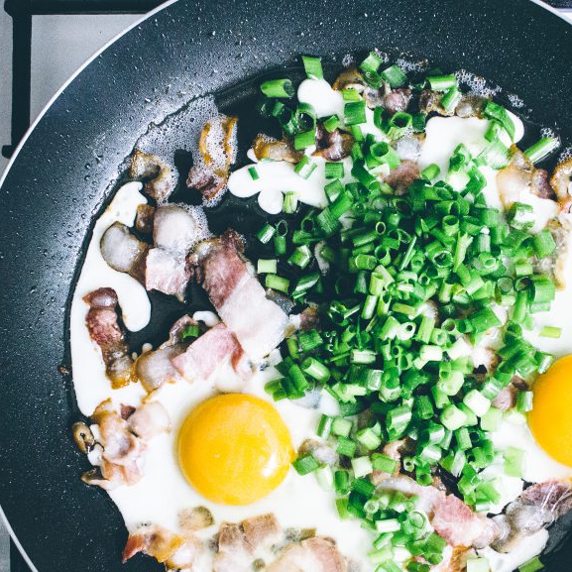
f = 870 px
How far off is the cooked bacon piece @ [238, 295] from the egg yolk @ [234, 449]? Reply in plain English.
From the egg yolk @ [234, 449] to the cooked bacon piece @ [238, 295] it is 5.3 centimetres.

What depth would a depth sensor at the camera report for the cooked bacon piece @ [238, 295]? Reply in plain English.
The depth of the cooked bacon piece @ [238, 295] is 30.4 centimetres.

Is the egg yolk @ [234, 449] less than 47 centimetres from the camera? Write 1 for yes and 0 for no.
1

what is distance of the surface at [375, 373] to the camera
Reply in plain English.
The camera is separated from the surface at [375, 373] by 29.6 centimetres.

Measure the straight-line distance from the surface at [375, 373] to the surface at [471, 469]. Reply in plain English.
distance from the surface at [375, 373] to the surface at [471, 469] is roughly 4.7 centimetres

What's the camera's distance to the surface at [309, 101]? Reply in plain English.
The camera is separated from the surface at [309, 101] by 31.3 centimetres.

